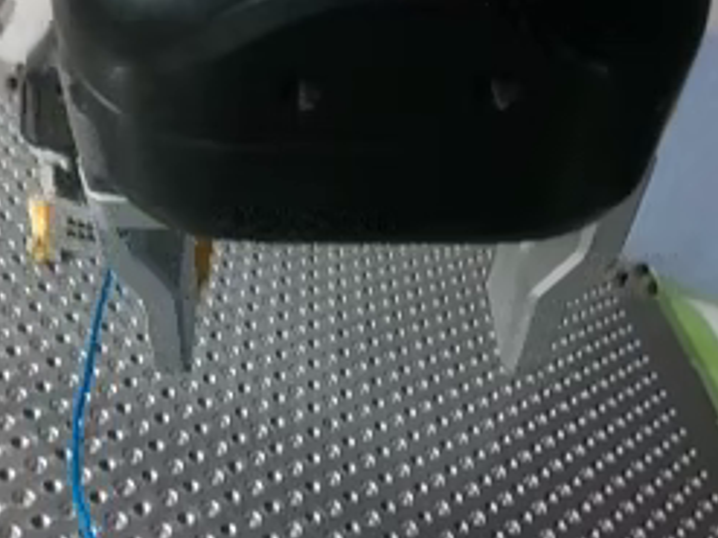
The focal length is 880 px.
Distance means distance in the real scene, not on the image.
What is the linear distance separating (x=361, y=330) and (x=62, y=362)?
0.20m

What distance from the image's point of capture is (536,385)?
1.951 ft

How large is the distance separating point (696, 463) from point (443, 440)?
188mm

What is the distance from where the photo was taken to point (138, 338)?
1.566 ft

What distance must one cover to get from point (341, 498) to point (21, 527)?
0.511 feet

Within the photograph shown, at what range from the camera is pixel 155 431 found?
0.42 metres

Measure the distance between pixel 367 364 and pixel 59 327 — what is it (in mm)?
185

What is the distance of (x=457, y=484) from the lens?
0.48 m

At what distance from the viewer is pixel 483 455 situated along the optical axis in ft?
1.68

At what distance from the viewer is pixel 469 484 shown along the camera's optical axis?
1.589 feet

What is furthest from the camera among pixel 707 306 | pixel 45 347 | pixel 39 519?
pixel 707 306

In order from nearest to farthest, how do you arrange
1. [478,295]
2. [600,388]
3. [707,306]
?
[600,388]
[478,295]
[707,306]

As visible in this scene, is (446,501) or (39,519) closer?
(39,519)

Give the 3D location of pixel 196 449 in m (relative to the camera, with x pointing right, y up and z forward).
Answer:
(-0.080, -0.088, 0.425)

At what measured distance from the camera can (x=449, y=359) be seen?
0.58m

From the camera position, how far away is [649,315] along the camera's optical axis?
0.75 metres

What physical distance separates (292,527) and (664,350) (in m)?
0.40

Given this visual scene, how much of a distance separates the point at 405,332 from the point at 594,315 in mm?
197

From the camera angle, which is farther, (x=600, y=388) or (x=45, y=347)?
(x=600, y=388)

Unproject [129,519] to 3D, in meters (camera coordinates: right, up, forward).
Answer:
(-0.100, -0.109, 0.375)

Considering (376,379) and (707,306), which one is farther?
(707,306)

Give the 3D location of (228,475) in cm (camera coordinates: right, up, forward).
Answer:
(-6.3, -9.9, 41.9)

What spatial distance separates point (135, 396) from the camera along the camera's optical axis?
43.9 cm
